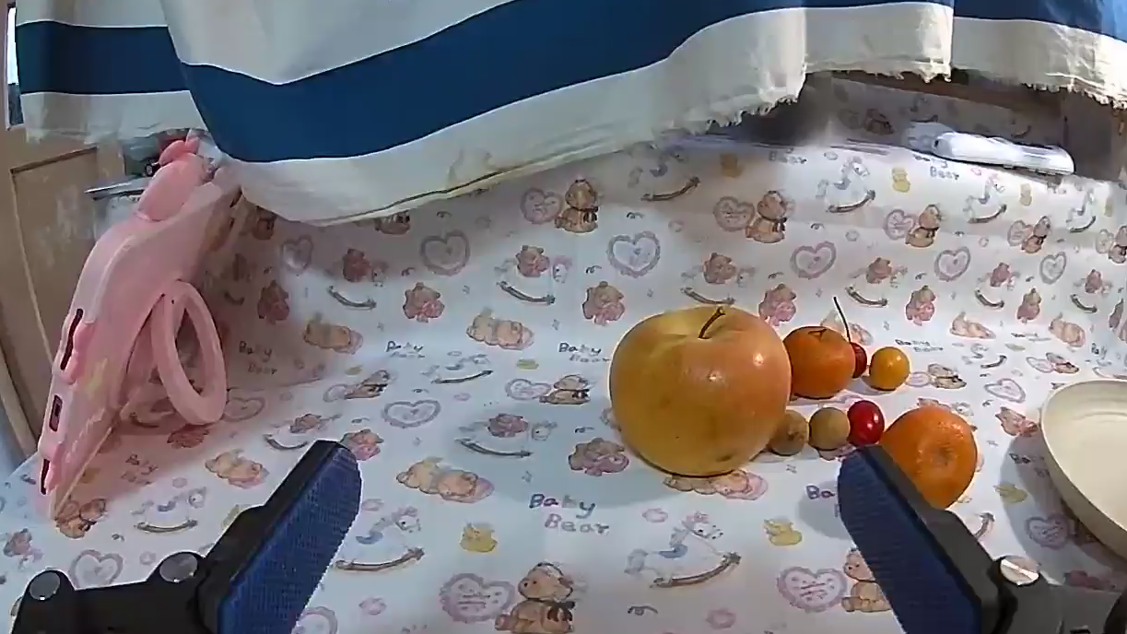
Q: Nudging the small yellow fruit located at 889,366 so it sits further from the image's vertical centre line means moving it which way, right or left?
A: right
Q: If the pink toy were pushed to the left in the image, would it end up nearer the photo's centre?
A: no
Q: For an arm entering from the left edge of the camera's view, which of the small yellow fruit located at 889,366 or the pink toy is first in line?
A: the pink toy
